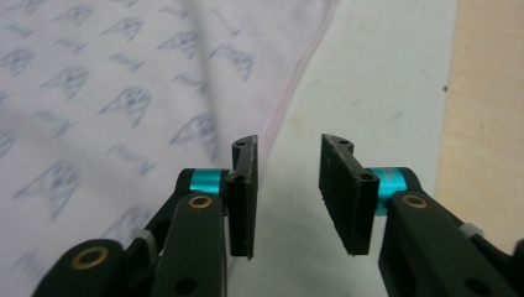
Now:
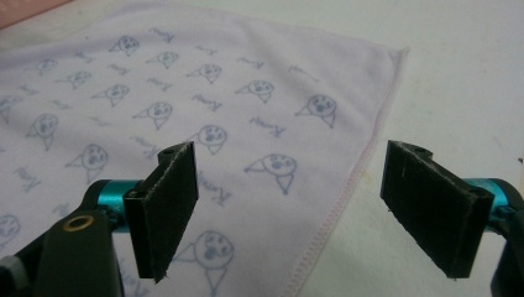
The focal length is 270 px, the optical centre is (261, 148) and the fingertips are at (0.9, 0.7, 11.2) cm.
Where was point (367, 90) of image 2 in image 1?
[291, 36]
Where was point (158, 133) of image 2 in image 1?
[71, 103]
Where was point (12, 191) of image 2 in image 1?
out of view
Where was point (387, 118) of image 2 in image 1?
[308, 65]
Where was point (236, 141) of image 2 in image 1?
[160, 103]
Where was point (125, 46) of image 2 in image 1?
[27, 3]
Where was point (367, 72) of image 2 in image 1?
[294, 16]
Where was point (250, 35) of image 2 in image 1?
out of view
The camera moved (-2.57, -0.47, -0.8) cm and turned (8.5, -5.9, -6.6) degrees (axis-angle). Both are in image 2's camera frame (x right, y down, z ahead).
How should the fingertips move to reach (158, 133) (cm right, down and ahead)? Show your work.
Same point in image 1: (71, 103)
Lens distortion: small
With the camera's turn undone = (71, 103) rotated by (-8.5, 5.9, 6.6) degrees = (116, 127)
Parallax in x = 116 - 158 = -42 px
Pixels from centre = 116 - 261 = -145 px
Depth = (focal length · move right - pixels from centre · move ahead) / parallax = (270 · (-2.57) - (-145) · (-0.8)) / (-42) = (-693.9 - 116) / (-42) = -809.9 / (-42) = 19.3 cm
Right of the camera = (x - centre x) · depth / focal length = (158 - 261) · 19.3 / 270 = -7.4 cm
Down from the camera = (y - centre y) · depth / focal length = (133 - 148) · 19.3 / 270 = -1.1 cm
From the fingertips = (right, down, depth) - fingertips = (-7.4, -1.1, 19.3) - (0.9, 0.7, 11.2) = (-8.3, -1.8, 8.1) cm
Would closing now pinch that exact spot? no
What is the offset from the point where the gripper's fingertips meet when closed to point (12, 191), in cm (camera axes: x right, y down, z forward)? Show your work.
Same point in image 1: out of view, so can't triangulate
Depth ≈ 17.1 cm
Right of the camera ≈ -15.9 cm
Down from the camera ≈ 2.8 cm
From the fingertips = (right, down, depth) - fingertips = (-15.9, 2.8, 17.1) - (0.9, 0.7, 11.2) = (-16.8, 2.1, 5.9) cm
Would closing now pinch that exact spot? no
